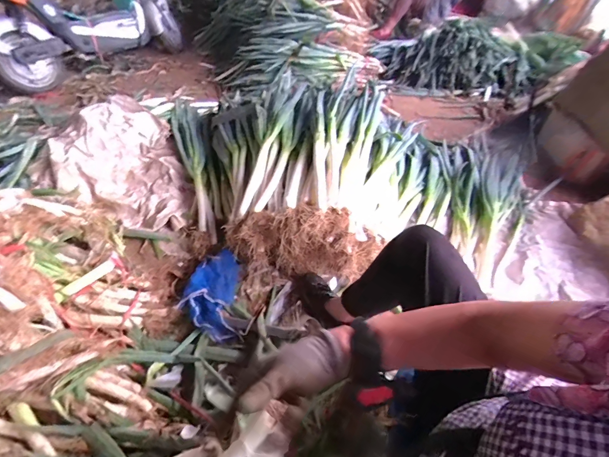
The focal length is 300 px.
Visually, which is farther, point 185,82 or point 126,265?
point 185,82

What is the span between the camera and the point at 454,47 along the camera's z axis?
1965 mm

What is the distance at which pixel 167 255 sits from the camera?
1.03m

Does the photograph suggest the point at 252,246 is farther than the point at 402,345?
Yes

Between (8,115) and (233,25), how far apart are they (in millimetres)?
1448

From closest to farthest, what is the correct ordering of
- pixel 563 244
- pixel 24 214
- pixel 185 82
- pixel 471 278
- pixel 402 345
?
pixel 402 345, pixel 471 278, pixel 24 214, pixel 563 244, pixel 185 82

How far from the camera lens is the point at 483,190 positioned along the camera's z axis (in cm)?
121.1

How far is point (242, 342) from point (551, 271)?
3.323 ft

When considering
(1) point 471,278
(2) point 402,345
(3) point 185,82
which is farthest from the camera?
(3) point 185,82

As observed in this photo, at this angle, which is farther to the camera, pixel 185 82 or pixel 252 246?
pixel 185 82

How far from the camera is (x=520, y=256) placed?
3.380 feet

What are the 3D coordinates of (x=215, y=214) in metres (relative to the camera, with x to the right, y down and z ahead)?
(-0.327, -0.050, 1.102)

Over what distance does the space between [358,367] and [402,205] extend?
944 millimetres

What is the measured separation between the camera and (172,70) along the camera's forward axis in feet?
6.74

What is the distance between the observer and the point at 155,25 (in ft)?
6.98

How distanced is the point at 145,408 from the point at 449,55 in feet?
7.70

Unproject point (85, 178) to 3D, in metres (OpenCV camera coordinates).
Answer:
(-0.843, -0.192, 1.158)

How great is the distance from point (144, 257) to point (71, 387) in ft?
1.51

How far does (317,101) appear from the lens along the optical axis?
1.19 m

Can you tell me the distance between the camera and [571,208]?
1.17 metres

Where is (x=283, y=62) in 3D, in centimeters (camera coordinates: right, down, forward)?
(-12.9, -101.7, 185.1)

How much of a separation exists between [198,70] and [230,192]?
1399mm

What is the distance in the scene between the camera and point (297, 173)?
1000 mm
